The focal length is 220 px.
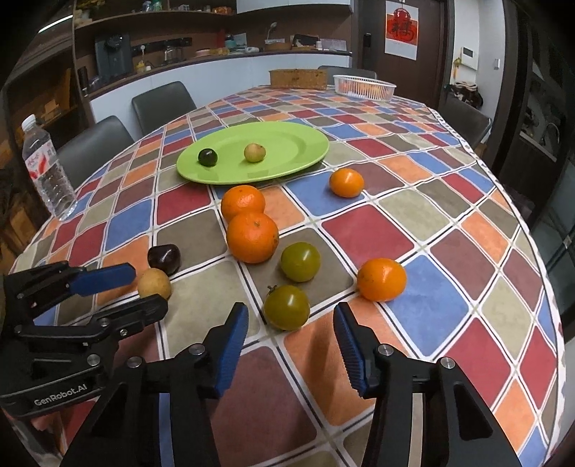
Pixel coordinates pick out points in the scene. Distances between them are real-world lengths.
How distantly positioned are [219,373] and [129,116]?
123.6 cm

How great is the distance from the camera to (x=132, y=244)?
0.192 metres

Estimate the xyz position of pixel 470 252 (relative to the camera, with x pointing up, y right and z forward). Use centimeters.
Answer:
(-0.5, 18.4, 17.3)

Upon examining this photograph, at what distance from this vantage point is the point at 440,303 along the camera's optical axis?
0.142m

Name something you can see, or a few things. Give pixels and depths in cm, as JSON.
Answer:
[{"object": "brown box", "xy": [298, 78], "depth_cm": 76.7}, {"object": "green tomato", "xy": [286, 306], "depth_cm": 12.5}, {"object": "small orange", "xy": [381, 279], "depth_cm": 13.2}, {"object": "pale yellow fruit", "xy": [255, 153], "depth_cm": 26.3}]

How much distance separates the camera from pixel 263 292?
0.156m

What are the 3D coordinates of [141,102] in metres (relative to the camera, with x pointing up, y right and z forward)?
(0.719, -0.742, 0.732)

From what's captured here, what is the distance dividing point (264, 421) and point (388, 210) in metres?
0.216

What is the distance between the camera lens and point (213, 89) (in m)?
1.222

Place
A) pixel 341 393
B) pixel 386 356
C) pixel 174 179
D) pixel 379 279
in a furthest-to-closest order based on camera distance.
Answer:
pixel 174 179, pixel 379 279, pixel 341 393, pixel 386 356

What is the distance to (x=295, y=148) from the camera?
11.90 inches

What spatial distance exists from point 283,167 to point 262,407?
235 millimetres

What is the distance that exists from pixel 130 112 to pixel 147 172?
889 mm

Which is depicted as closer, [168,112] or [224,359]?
[224,359]

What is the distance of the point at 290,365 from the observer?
0.121 metres

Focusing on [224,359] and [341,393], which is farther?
[341,393]

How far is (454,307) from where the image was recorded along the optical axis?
0.137m

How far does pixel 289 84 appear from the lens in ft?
2.610
